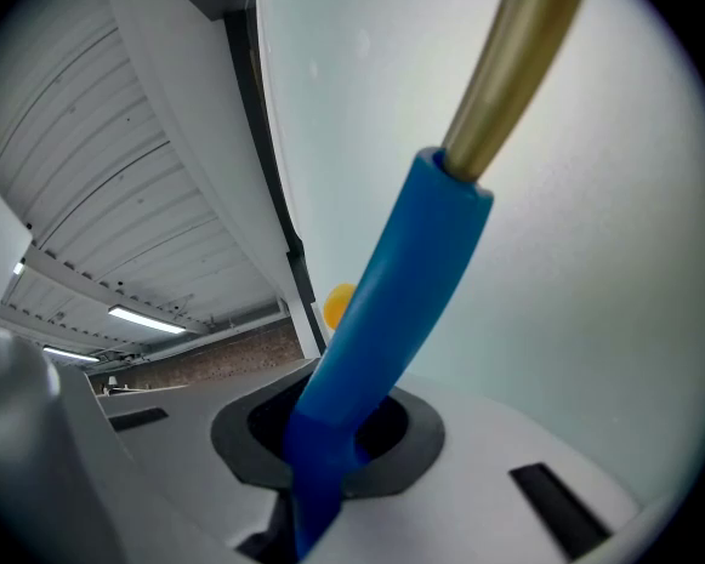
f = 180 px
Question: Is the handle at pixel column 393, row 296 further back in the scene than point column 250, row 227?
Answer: No

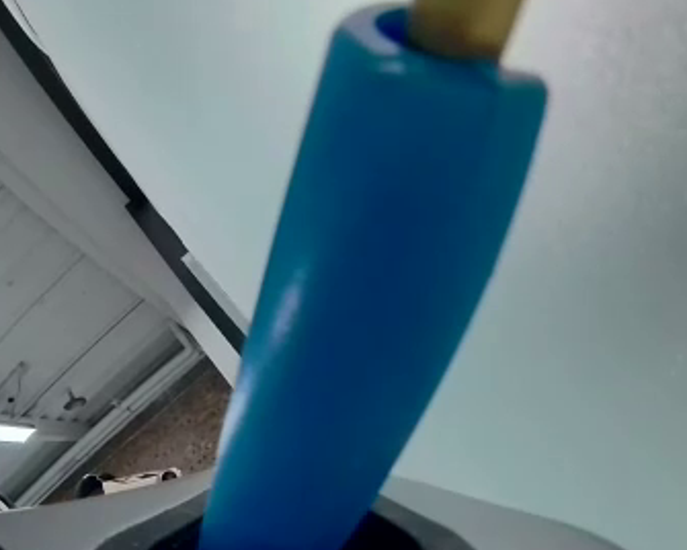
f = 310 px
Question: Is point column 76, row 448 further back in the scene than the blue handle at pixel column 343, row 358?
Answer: Yes

